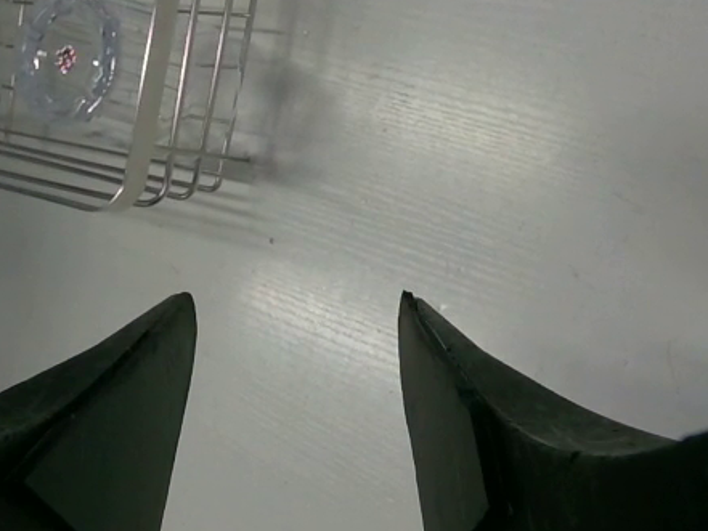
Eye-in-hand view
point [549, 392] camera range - 3.6 in.
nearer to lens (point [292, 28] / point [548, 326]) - Point [548, 326].
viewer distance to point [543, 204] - 12.0 in.
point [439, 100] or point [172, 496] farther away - Point [172, 496].
